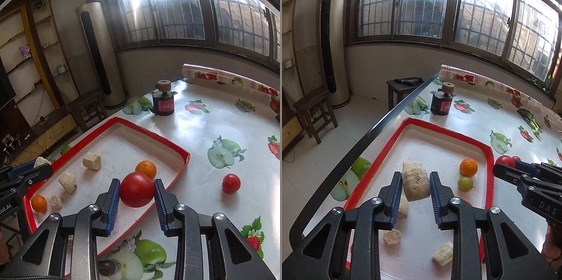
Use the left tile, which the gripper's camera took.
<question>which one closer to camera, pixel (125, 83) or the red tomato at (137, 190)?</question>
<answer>The red tomato at (137, 190) is closer to the camera.</answer>
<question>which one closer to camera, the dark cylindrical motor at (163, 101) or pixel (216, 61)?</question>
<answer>The dark cylindrical motor at (163, 101) is closer to the camera.</answer>
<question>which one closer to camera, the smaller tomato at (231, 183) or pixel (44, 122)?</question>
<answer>The smaller tomato at (231, 183) is closer to the camera.</answer>
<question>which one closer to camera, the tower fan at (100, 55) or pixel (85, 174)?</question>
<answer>Pixel (85, 174) is closer to the camera.</answer>
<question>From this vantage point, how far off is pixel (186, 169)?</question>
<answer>Somewhere near 22.5 cm.</answer>
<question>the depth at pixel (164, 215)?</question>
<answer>7.1 cm or so.</answer>
